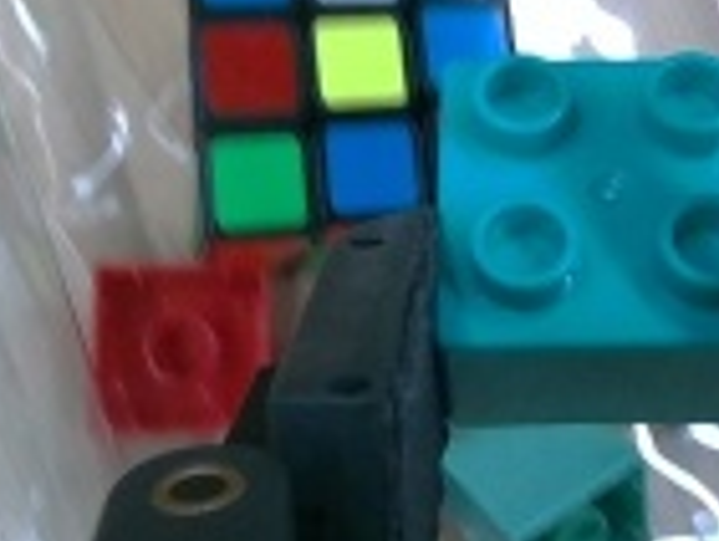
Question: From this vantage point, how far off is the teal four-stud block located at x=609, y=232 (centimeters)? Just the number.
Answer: 9.6

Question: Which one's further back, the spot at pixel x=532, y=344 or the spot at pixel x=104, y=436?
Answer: spot at pixel x=104, y=436

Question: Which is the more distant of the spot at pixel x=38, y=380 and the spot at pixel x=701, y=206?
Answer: spot at pixel x=38, y=380

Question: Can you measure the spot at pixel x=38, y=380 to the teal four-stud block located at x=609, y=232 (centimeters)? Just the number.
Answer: 16.0

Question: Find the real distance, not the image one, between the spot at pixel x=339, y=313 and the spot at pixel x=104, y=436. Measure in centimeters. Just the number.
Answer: 15.5

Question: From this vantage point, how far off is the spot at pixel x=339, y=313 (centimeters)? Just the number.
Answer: 8.5

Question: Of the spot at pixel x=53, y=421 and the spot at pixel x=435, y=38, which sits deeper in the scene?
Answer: spot at pixel x=53, y=421

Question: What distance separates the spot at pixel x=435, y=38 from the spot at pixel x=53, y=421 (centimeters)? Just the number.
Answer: 10.7

